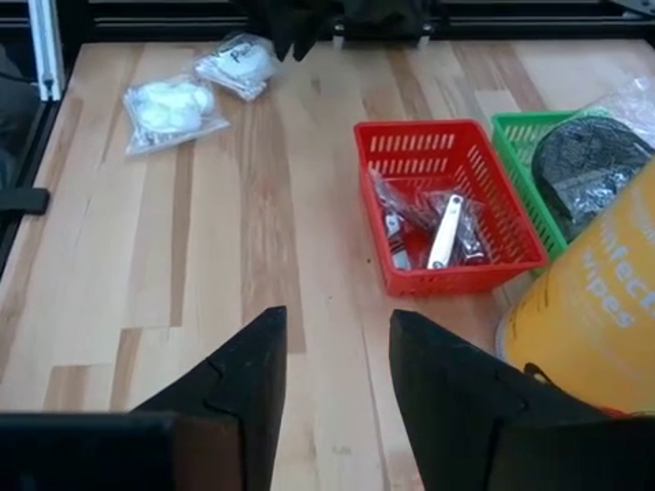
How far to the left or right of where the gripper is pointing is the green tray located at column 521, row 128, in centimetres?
19.2 right
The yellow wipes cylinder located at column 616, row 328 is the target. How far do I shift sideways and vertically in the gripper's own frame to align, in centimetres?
14.3 right and 5.5 down
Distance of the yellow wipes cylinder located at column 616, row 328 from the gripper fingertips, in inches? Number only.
7.0
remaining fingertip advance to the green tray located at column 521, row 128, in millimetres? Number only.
315
